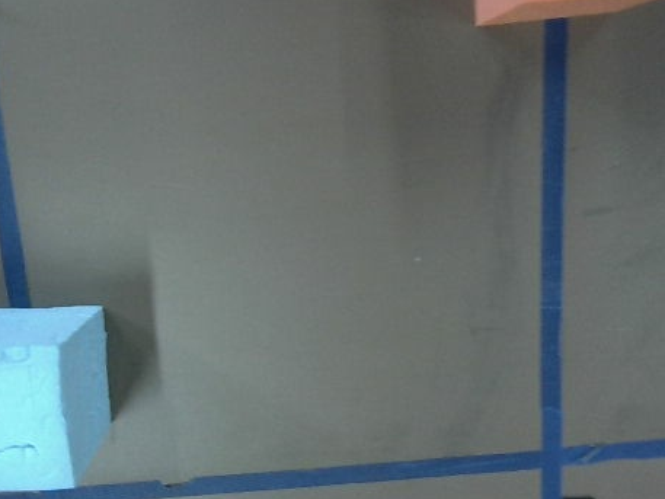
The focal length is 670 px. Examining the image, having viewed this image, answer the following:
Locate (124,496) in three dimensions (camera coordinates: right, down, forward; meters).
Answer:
(-0.101, 0.120, 0.320)

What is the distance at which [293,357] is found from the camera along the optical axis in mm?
311

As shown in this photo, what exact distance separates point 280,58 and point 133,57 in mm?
62

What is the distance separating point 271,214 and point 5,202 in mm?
117

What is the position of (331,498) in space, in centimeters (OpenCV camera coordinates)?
(-0.1, 12.2, 32.6)

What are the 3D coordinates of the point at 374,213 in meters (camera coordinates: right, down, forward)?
(0.019, -0.016, 0.299)

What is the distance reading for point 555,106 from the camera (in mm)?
294

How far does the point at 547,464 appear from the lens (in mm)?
328

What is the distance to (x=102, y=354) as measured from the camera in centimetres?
29.9

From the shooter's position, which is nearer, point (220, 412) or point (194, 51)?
point (194, 51)

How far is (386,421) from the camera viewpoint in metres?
0.319

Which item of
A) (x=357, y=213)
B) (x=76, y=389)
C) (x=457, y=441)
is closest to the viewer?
(x=76, y=389)

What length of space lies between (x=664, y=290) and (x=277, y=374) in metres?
0.182

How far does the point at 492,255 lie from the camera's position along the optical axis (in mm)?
306

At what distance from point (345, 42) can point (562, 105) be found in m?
0.097

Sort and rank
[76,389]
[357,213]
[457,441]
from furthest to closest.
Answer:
[457,441] → [357,213] → [76,389]

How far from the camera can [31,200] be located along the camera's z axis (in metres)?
0.290

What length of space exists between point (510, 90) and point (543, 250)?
0.238ft

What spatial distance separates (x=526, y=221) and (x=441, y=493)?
138 mm

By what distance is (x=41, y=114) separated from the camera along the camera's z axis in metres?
0.284

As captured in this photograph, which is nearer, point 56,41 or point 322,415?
point 56,41

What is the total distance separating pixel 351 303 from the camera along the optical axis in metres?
0.307

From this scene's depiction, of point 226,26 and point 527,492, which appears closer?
point 226,26
